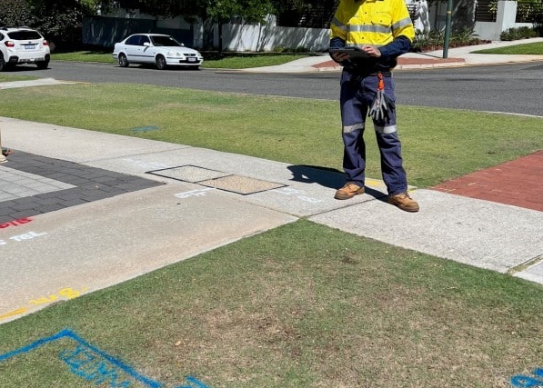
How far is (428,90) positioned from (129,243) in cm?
1301

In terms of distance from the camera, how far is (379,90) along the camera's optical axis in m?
6.10

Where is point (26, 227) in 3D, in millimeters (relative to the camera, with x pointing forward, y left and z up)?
(5883, 2111, -290)

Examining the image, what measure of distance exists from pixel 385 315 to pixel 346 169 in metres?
2.76

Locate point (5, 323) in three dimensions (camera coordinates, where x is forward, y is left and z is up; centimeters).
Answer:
(408, 160, -78)

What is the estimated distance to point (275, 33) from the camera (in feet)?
127

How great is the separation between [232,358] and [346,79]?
3.43 metres

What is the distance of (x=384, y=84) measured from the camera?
20.1ft

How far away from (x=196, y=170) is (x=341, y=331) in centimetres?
442

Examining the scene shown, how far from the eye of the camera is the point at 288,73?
26.5 meters

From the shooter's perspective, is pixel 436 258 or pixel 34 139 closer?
pixel 436 258

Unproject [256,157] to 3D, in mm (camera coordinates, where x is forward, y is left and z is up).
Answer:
(8778, 187, 466)

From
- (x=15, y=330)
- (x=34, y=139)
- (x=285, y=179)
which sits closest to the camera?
(x=15, y=330)

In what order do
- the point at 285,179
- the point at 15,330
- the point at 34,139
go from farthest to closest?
the point at 34,139 → the point at 285,179 → the point at 15,330

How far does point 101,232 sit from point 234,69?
76.5 feet

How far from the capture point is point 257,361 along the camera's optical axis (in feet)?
11.8

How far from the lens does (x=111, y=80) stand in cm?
2201

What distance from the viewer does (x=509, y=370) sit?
3.46m

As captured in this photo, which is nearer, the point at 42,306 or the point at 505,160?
the point at 42,306

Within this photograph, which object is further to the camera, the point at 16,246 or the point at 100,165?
the point at 100,165

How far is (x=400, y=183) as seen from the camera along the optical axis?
6.27m

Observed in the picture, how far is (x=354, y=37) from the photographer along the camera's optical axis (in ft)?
20.2

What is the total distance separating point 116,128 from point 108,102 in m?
4.06
